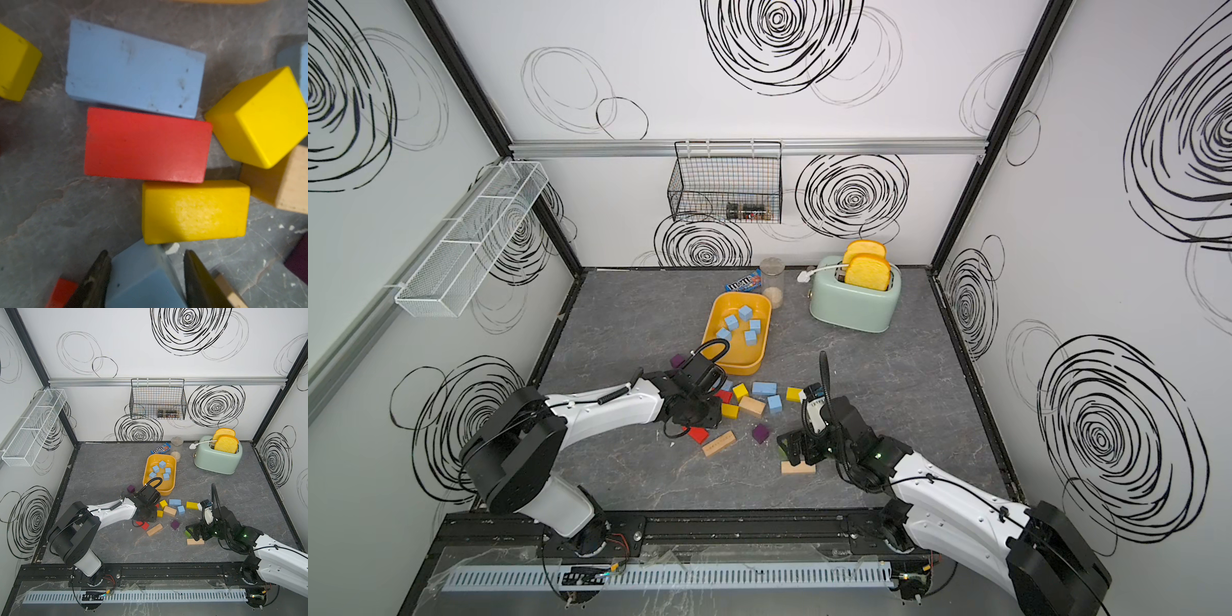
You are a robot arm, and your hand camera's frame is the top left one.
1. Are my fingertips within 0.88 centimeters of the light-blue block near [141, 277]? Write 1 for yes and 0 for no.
0
